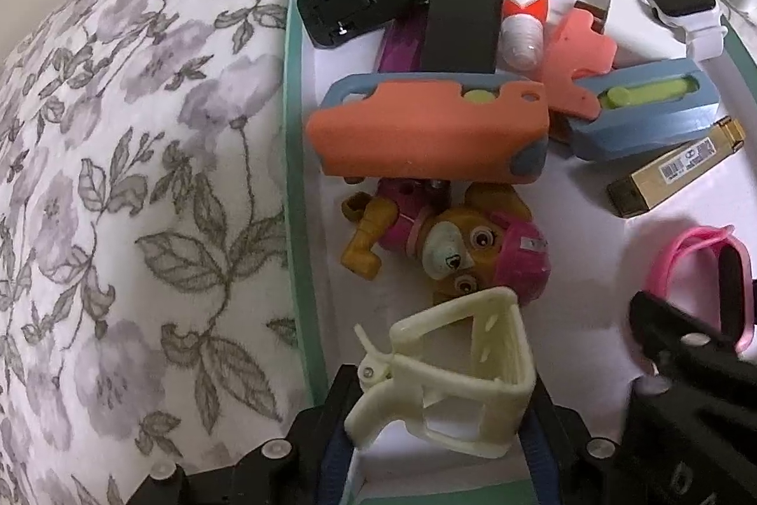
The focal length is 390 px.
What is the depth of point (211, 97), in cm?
16.9
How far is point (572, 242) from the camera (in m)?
0.146
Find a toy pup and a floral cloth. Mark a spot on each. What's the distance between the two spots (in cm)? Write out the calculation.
Toy pup: pixel (484, 241), depth ≈ 11.4 cm
Floral cloth: pixel (112, 325), depth ≈ 14.9 cm
Difference in the image plane ≈ 18.2 cm
Depth difference = 14.9 − 11.4 = 3.5 cm
Total distance = √(difference in the image plane² + depth difference²) = √(18.2² + 3.5²) = 18.5 cm
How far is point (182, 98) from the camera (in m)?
0.171
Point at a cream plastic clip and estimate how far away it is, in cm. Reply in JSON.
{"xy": [501, 333], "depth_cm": 10.1}
